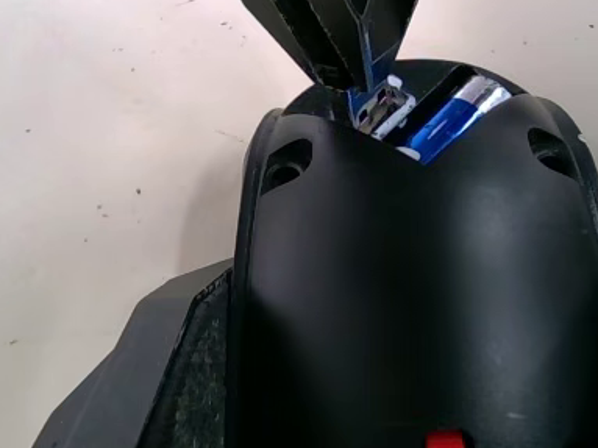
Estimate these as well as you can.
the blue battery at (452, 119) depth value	9.5 cm
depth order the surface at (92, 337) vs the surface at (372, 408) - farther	the surface at (92, 337)
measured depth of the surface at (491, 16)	14.0 cm
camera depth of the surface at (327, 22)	8.1 cm
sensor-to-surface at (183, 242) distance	11.9 cm
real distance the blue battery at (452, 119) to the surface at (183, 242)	5.5 cm
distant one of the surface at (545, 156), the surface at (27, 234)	the surface at (27, 234)
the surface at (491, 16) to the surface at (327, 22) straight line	7.6 cm
